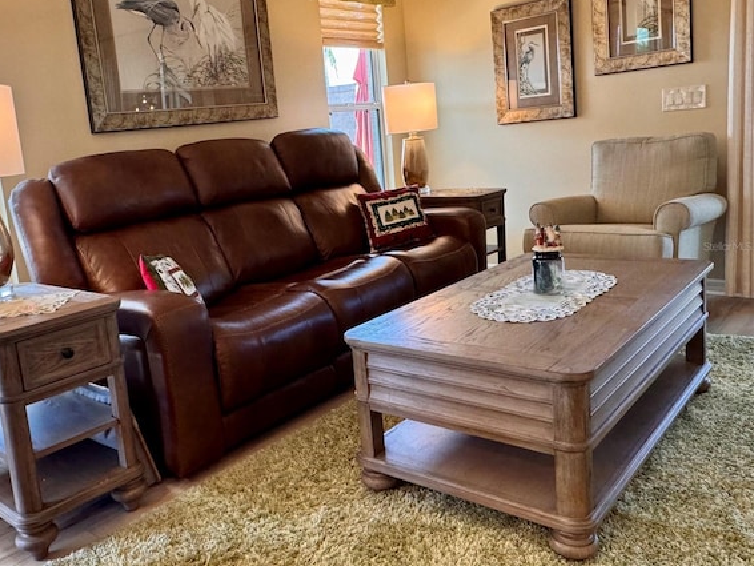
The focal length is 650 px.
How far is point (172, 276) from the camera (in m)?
2.375
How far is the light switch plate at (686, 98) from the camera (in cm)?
361.1
